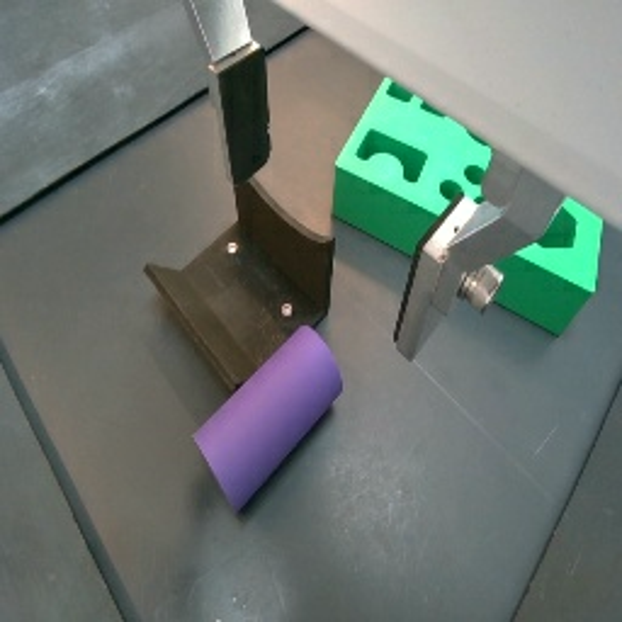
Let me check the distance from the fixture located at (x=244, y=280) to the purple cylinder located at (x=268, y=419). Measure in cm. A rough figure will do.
approx. 13 cm
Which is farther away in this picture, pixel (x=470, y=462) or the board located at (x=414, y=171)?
the board located at (x=414, y=171)
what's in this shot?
A two-fingered gripper over a dark surface with a purple piece, a black bracket-like holder and a green block with cutouts.
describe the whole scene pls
Two metal gripper fingers reach in from the top over a dark grey work surface. A purple half-round or cylindrical piece rests against a black curved holder that has two screws in its base. Behind them is a bright green block with variously shaped holes, partly hidden by the gripper.
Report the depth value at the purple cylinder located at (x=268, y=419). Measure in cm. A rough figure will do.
approx. 25 cm
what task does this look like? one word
Insertion
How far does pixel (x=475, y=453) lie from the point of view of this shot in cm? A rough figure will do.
approx. 29 cm
